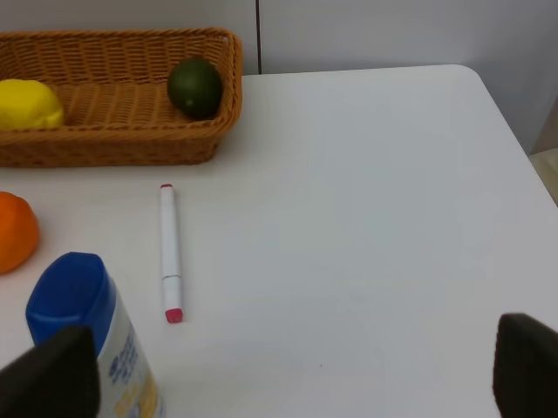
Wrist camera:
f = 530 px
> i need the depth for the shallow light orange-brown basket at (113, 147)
50.9 cm
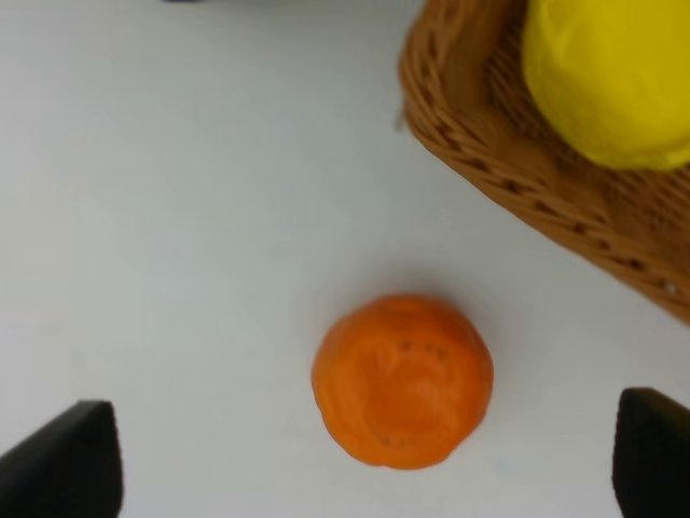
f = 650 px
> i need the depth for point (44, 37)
27.5 cm
